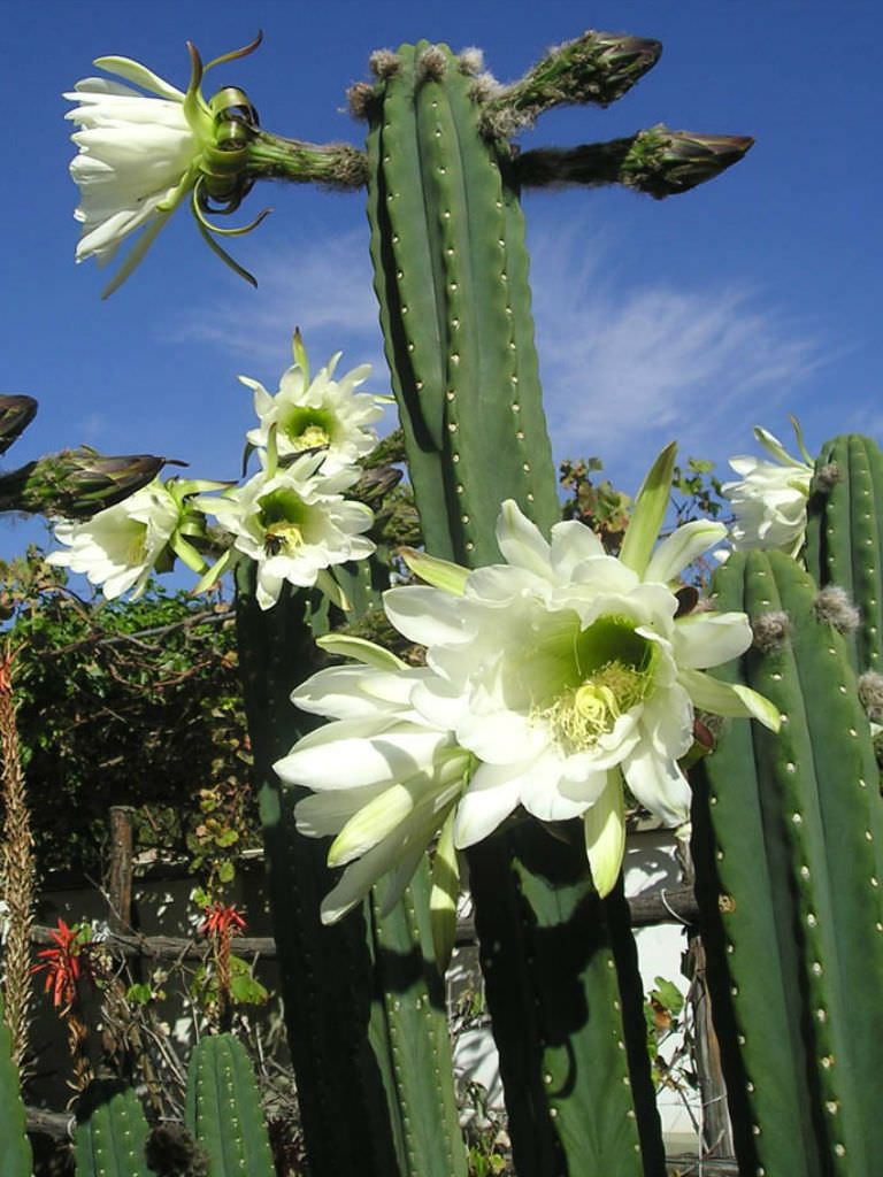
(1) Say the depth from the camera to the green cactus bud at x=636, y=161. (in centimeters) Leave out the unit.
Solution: 123.7
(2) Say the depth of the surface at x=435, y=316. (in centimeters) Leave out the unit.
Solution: 123.4
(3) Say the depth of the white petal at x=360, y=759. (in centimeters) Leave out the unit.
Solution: 96.8
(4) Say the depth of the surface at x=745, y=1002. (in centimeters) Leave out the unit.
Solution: 104.6
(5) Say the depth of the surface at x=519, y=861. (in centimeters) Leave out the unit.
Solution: 111.2
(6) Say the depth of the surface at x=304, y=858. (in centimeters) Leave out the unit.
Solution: 142.7
